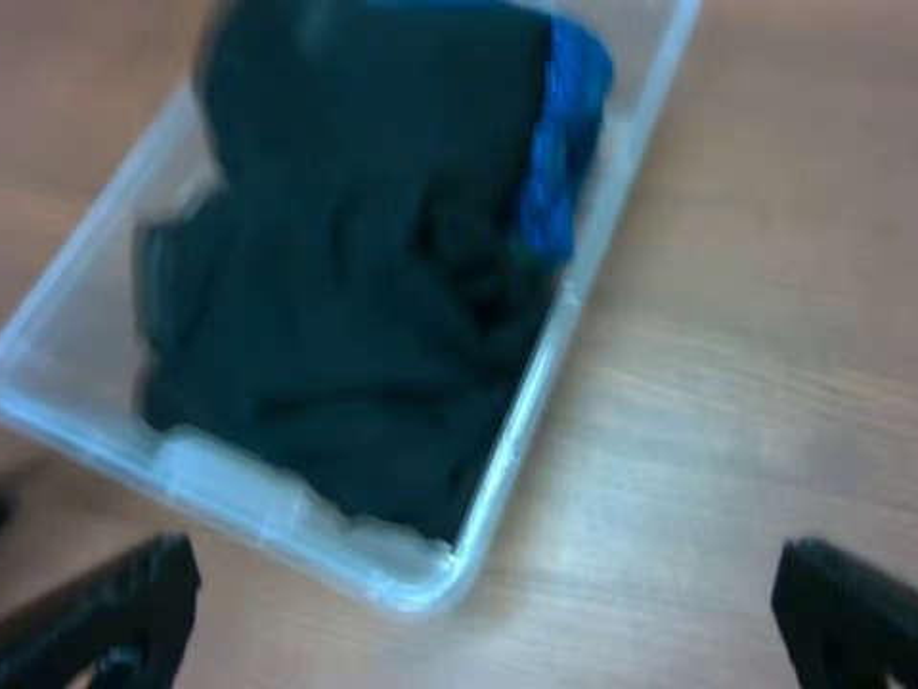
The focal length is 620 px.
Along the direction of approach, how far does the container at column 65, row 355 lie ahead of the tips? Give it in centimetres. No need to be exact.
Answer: 24 centimetres
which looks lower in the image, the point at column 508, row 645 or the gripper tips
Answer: the point at column 508, row 645
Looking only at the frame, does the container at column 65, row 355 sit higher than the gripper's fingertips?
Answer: yes
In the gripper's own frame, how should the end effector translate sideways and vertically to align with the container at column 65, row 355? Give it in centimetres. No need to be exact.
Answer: 24 centimetres left, then 8 centimetres down
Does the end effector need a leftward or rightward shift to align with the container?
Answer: left
